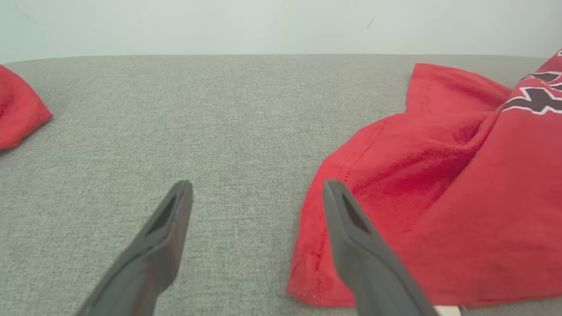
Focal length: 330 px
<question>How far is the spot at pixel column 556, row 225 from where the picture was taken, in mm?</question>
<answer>The estimated depth of the spot at pixel column 556, row 225 from the camera is 192 mm.</answer>
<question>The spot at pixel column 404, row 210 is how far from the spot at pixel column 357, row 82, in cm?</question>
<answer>The distance separating the spot at pixel column 357, row 82 and the spot at pixel column 404, row 210 is roughly 17.8 cm.</answer>
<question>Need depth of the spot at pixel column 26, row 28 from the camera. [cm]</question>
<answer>Measured from the camera, the spot at pixel column 26, row 28 is 52.4 cm away.</answer>
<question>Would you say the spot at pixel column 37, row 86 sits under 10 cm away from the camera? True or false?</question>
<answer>False.</answer>
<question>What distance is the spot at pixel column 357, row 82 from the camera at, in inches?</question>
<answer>The depth of the spot at pixel column 357, row 82 is 13.4 in.</answer>
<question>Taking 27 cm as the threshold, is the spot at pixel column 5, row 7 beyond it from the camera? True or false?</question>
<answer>True.</answer>
